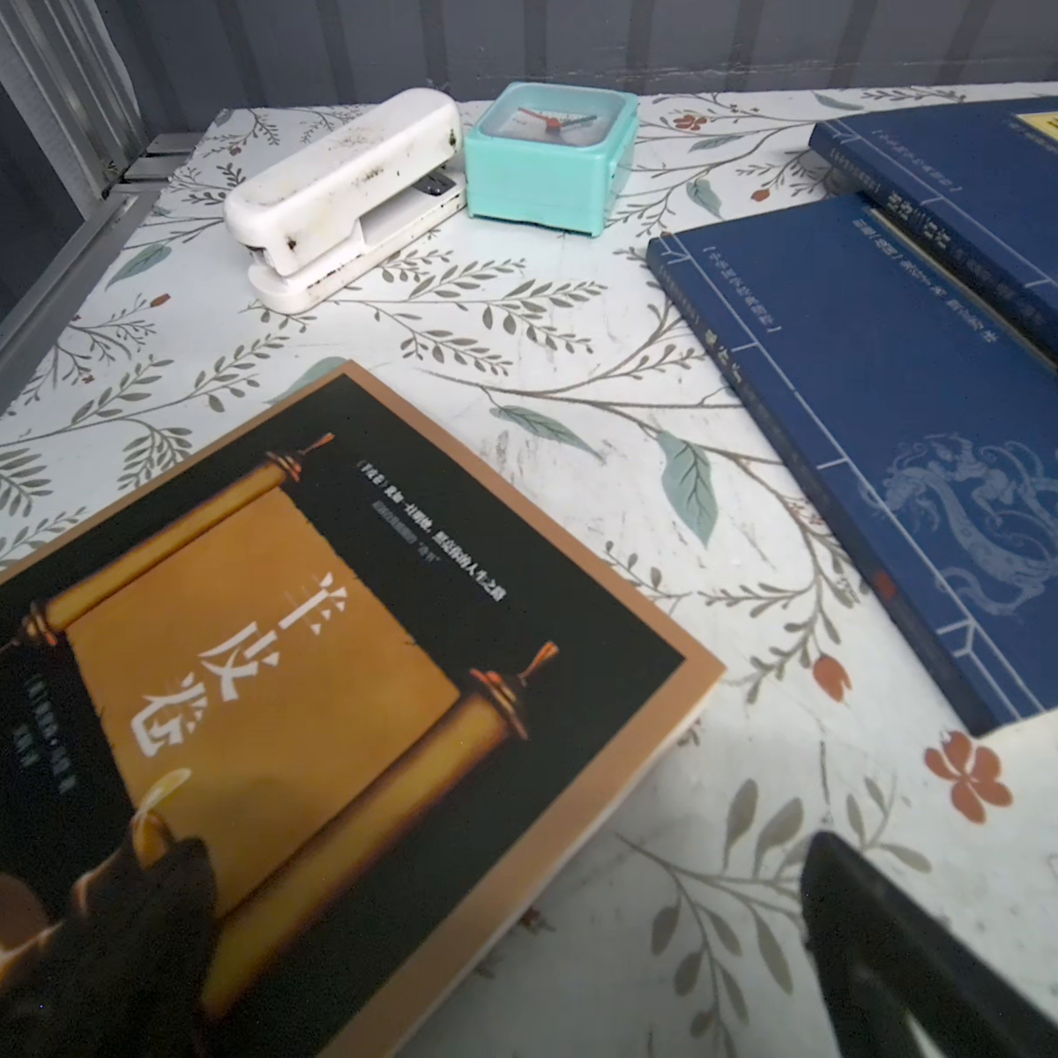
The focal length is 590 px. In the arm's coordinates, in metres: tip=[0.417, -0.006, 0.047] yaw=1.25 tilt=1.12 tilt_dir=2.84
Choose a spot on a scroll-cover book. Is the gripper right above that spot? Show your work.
Scroll-cover book: at (243, 695)
Spot straight below the gripper: (506, 874)
Gap right in the image ≈ -0.056 m
Gap up in the image ≈ 0.033 m
Image right, in the arm's axes = (cos(yaw), sin(yaw)) = (cos(1.25), sin(1.25)) = (0.315, 0.949)
Image up, in the arm's axes = (-sin(yaw), cos(yaw)) = (-0.949, 0.315)
Move = gap right · image right + gap up · image up = -0.056 · (0.315, 0.949) + 0.033 · (-0.949, 0.315) = (-0.049, -0.043) m
Target = tip + move = (0.417, -0.006) + (-0.049, -0.043) = (0.368, -0.049) m
Distance to move = √((-0.049)² + (-0.043)²) = 0.065 m
Lined up (within 0.02 m)? 0.065 ≥ 0.02, so no
